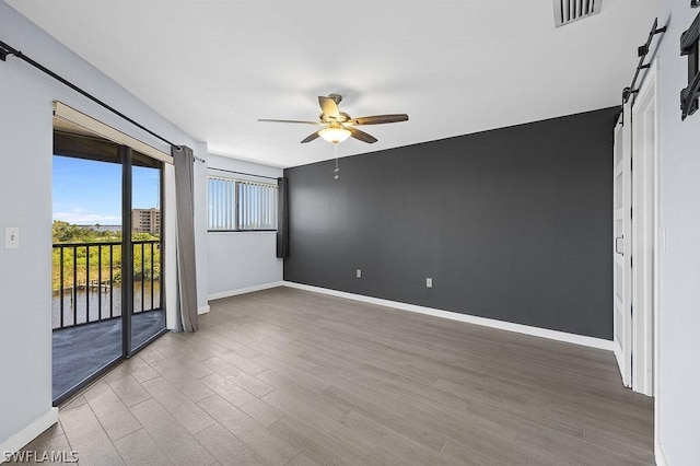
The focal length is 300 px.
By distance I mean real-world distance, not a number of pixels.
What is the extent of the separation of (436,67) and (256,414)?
112 inches

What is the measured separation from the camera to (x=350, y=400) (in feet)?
7.22

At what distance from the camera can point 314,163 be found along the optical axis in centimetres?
592

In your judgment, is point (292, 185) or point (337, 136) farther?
point (292, 185)

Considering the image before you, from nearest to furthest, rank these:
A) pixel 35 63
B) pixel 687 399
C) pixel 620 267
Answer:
1. pixel 687 399
2. pixel 35 63
3. pixel 620 267

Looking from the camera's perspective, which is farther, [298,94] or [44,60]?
[298,94]

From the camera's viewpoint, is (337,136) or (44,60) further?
(337,136)

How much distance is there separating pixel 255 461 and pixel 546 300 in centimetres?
338

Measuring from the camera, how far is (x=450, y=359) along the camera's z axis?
2.90 meters

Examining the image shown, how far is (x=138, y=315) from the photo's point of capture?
411 cm

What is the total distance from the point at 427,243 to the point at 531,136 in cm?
188

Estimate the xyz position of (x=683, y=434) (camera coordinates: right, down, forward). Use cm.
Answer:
(141, 86, 127)

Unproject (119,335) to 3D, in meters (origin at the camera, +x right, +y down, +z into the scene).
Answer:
(-2.59, 1.15, 3.37)

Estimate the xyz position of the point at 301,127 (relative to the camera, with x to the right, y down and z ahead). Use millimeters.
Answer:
(-609, -1321, 3742)

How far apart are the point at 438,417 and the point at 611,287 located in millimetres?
2478

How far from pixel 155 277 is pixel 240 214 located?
2006 millimetres

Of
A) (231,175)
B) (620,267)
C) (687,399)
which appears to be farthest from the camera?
(231,175)

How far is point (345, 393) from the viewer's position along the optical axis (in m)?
2.30

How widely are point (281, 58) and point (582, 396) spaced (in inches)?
133

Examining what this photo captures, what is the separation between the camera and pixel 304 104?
3035 millimetres

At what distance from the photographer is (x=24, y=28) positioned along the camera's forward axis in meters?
1.76

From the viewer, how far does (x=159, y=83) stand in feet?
8.49

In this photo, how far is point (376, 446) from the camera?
1.73 meters
